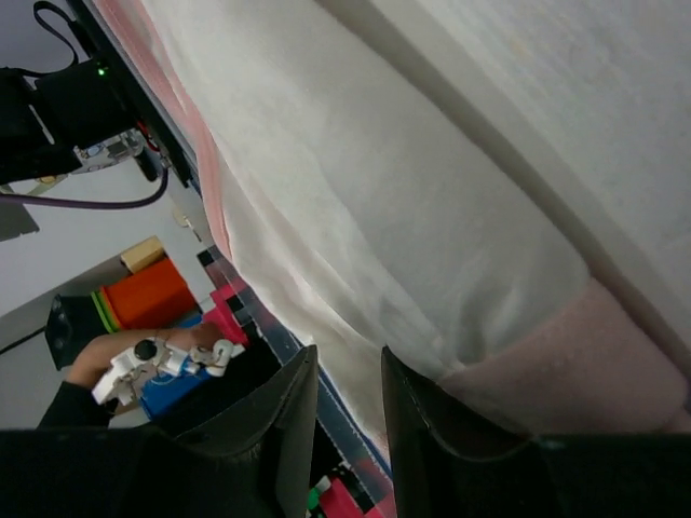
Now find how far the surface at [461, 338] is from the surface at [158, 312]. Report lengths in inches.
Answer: approx 96.6 inches
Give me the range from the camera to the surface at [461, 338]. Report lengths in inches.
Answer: 3.8 inches.
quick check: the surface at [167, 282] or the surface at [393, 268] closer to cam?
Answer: The surface at [393, 268] is the nearer one.
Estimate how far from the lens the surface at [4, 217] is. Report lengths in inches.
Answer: I'd say 33.8 inches.
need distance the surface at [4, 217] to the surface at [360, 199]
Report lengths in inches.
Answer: Approximately 41.1 inches.
